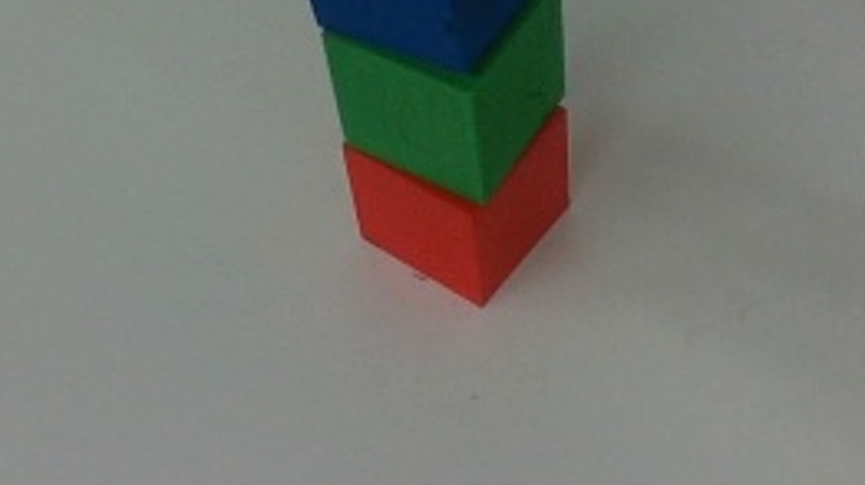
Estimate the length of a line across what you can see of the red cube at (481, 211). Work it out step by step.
Real size ≈ 6.8 cm
Endpoints: (361, 234), (569, 196)
Apparent size = √((569 − 361)² + (234 − 196)²) = 211 px
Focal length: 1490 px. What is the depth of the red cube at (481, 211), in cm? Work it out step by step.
Depth = focal length × real size ÷ apparent size = 1490 × 6.8 ÷ 211 = 48.0 cm
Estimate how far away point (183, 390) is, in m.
0.462
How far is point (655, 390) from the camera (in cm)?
44.4
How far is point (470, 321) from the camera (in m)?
0.467
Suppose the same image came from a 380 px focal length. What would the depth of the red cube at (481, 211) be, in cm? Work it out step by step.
Depth = focal length × real size ÷ apparent size = 380 × 6.8 ÷ 211 = 12.2 cm
